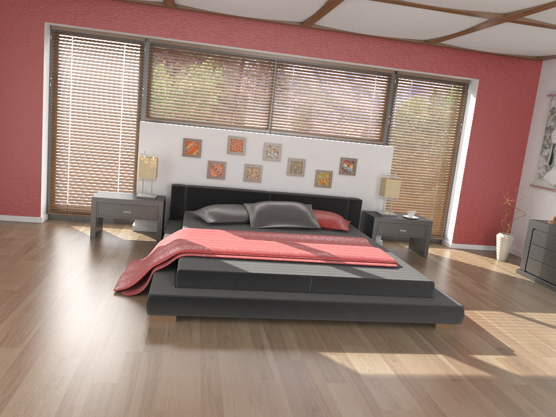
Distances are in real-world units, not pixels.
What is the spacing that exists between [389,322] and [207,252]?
1.38 m

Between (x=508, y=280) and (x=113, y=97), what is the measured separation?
462 centimetres

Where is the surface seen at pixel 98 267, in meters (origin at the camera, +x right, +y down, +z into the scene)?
(-1.49, 0.49, 4.00)

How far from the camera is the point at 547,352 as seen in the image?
3.23 m

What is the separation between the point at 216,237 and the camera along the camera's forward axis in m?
4.03

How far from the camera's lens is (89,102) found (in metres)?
5.30

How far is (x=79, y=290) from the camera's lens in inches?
136

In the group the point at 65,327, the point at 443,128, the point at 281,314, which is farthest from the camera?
the point at 443,128

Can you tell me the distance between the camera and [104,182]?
549cm

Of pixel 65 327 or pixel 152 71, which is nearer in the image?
pixel 65 327

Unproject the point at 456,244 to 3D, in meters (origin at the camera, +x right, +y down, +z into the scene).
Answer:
(2.27, 0.46, 6.14)

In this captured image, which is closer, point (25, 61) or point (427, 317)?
point (427, 317)

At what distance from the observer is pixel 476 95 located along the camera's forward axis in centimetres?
583

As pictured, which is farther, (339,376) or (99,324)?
(99,324)

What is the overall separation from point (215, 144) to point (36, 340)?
3.09 m

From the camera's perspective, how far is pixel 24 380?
228 cm

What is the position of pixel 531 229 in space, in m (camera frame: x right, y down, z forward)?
(2.67, 0.22, 5.07)

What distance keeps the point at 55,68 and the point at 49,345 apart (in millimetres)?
3616

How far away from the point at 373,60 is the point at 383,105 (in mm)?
569

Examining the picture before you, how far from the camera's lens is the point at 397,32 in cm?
471

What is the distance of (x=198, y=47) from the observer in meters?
5.35

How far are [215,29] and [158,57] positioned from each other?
2.39ft

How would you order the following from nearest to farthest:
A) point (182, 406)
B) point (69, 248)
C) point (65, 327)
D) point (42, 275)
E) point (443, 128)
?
point (182, 406) → point (65, 327) → point (42, 275) → point (69, 248) → point (443, 128)
